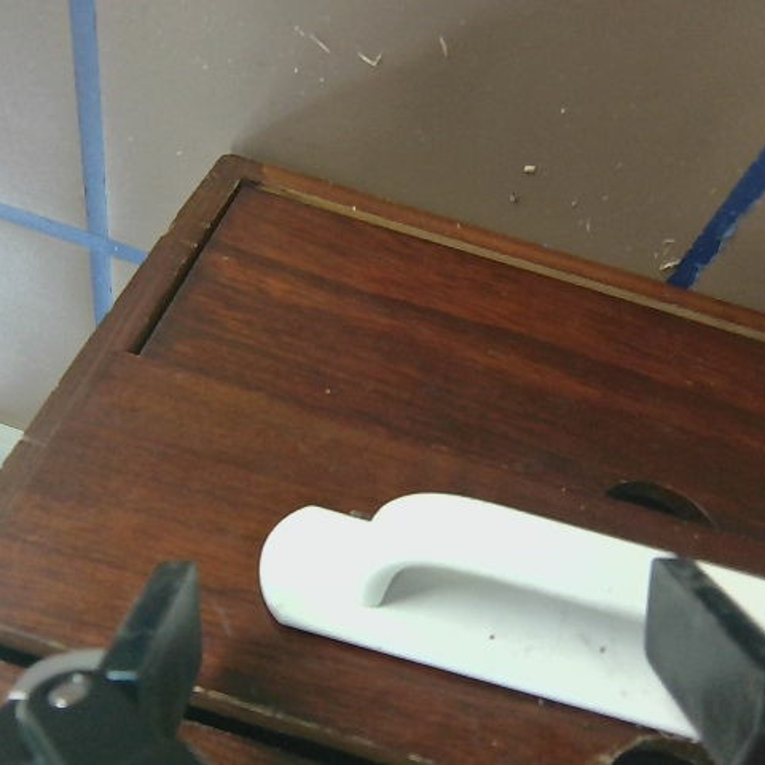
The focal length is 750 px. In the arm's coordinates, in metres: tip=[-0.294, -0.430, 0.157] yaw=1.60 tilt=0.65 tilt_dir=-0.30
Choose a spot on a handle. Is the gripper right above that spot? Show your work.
Handle: at (485, 598)
Spot straight below the gripper: (421, 561)
Offset right in the image ≈ 0.014 m
Offset up in the image ≈ -0.006 m
Image right, in the arm's axes = (cos(yaw), sin(yaw)) = (cos(1.60), sin(1.60)) = (-0.029, 1.000)
Image up, in the arm's axes = (-sin(yaw), cos(yaw)) = (-1.000, -0.029)
Move = offset right × image right + offset up × image up = 0.014 × (-0.029, 1.000) + (-0.006) × (-1.000, -0.029) = (0.006, 0.014) m
Goal = tip + move = (-0.294, -0.430) + (0.006, 0.014) = (-0.288, -0.416) m
Length of the move = √(0.006² + 0.014²) = 0.015 m
Lined up (within 0.02 m)? 0.015 < 0.02, so yes
